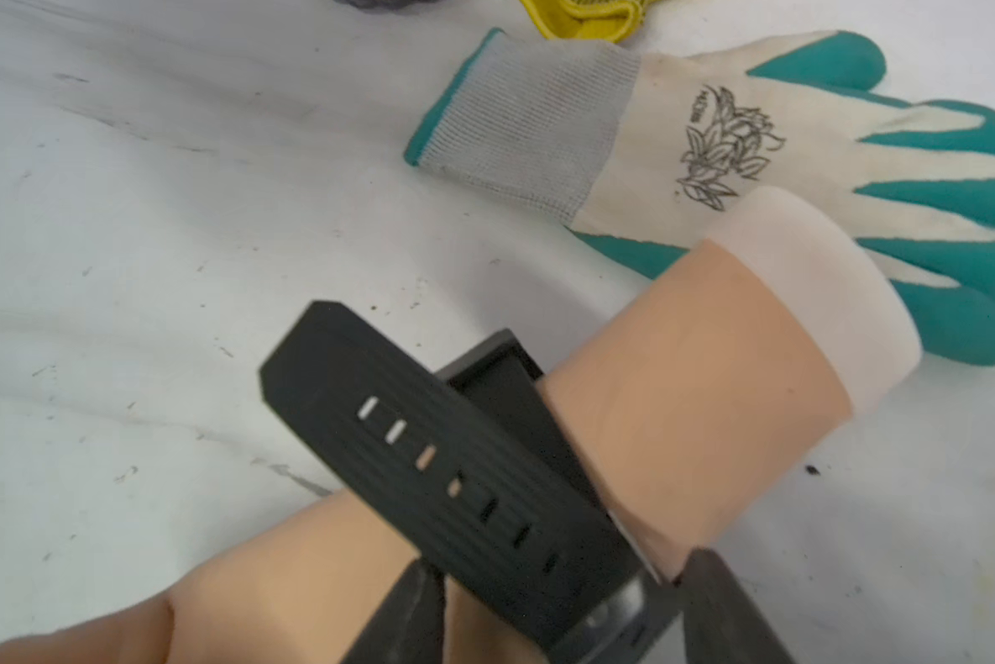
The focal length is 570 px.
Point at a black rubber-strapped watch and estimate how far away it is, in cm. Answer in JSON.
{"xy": [454, 456], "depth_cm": 9.8}
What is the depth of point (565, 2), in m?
0.229
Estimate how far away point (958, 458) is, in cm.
16.8
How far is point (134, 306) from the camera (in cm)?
19.0
